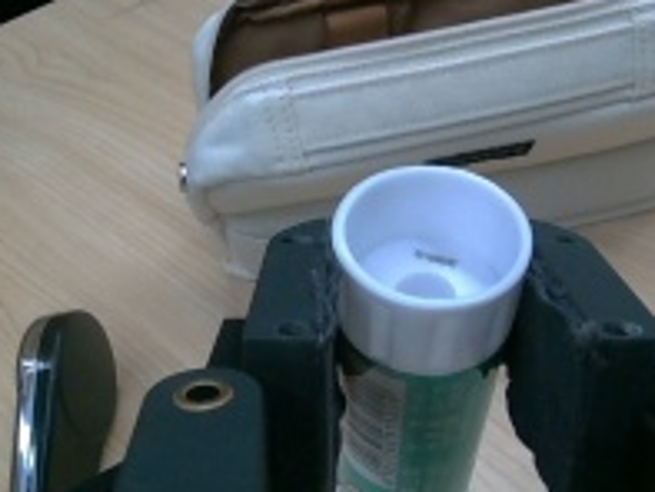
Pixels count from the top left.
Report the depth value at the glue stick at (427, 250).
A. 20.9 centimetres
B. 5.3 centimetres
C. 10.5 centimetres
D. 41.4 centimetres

C. 10.5 centimetres

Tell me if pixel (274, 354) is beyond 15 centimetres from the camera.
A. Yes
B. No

B. No

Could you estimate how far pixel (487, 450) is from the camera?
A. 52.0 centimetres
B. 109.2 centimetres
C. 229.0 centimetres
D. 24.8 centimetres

D. 24.8 centimetres

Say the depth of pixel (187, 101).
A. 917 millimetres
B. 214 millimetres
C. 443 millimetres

C. 443 millimetres

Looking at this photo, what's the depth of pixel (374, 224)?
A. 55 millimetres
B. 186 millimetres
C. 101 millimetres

C. 101 millimetres

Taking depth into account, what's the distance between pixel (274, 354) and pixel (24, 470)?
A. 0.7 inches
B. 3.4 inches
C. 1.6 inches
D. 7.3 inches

D. 7.3 inches

